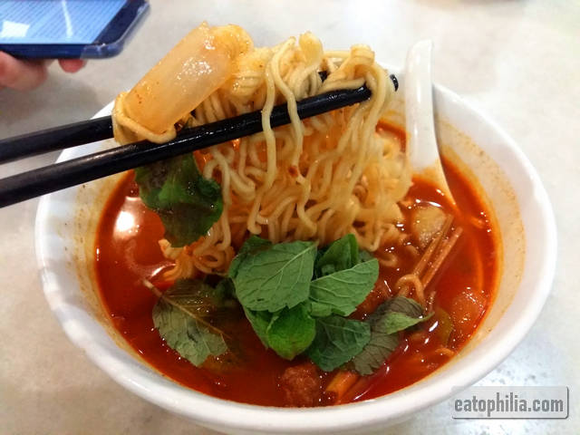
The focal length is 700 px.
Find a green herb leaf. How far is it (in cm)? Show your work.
Location: (180, 198)
Opposite edges: (153, 163), (206, 232)
Span in pixels = sqrt((206 - 153)^2 + (232 - 163)^2) = 87 px
Actual span: about 3.0 cm
Depth = focal length * actual span / span in pixels = 700 * 3.0 / 87 = 24.1 cm
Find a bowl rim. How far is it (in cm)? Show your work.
Location: (310, 416)
Opposite edges: (89, 358), (546, 296)
Span in pixels = sqrt((546 - 89)^2 + (358 - 296)^2) = 461 px
Actual span: about 14.7 cm
Depth = focal length * actual span / span in pixels = 700 * 14.7 / 461 = 22.3 cm
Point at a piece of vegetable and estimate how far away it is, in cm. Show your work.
Location: (186, 76)
Opposite edges: (133, 120), (241, 28)
Span in pixels = sqrt((241 - 133)^2 + (120 - 28)^2) = 142 px
Actual span: about 4.6 cm
Depth = focal length * actual span / span in pixels = 700 * 4.6 / 142 = 22.7 cm
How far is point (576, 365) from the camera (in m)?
0.287
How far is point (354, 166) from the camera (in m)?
0.274
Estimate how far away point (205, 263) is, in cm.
28.4
